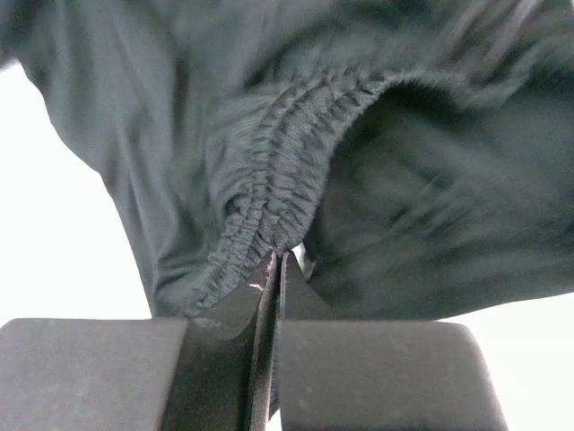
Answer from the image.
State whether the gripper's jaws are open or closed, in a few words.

Closed or nearly closed

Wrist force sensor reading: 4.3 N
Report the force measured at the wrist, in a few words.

4.3 N

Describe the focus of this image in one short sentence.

The gathered fabric near the gripper is fairly sharp, while the cloth toward the edges is blurred.

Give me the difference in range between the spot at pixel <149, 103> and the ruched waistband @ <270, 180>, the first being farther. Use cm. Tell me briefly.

The spot at pixel <149, 103> is farther by 7.0 cm.

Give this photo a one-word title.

Fabric

